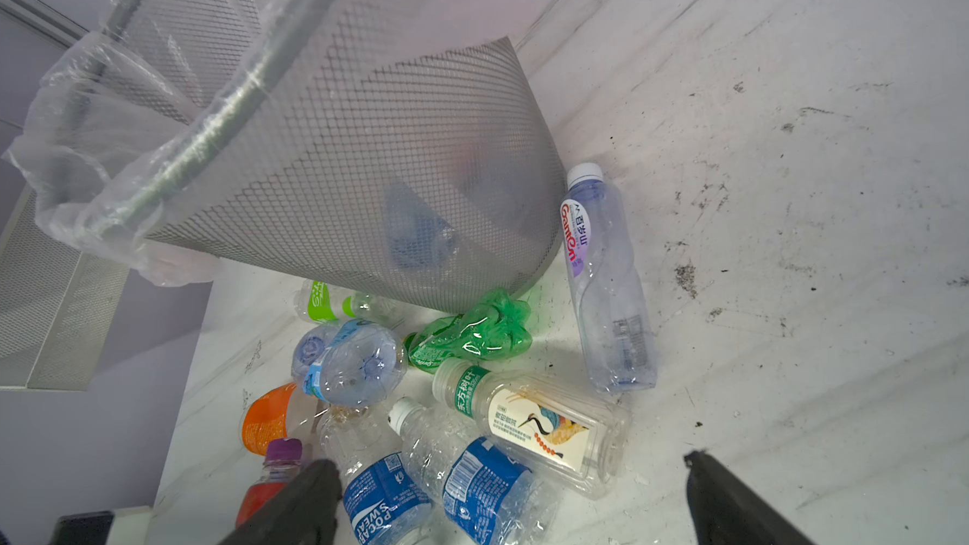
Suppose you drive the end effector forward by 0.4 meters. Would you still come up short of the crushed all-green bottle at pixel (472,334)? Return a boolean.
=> False
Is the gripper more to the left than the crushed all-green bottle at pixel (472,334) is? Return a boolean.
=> False
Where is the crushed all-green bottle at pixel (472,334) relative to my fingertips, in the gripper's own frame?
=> Left: 0.026 meters, down: 0.094 meters, forward: 0.183 meters
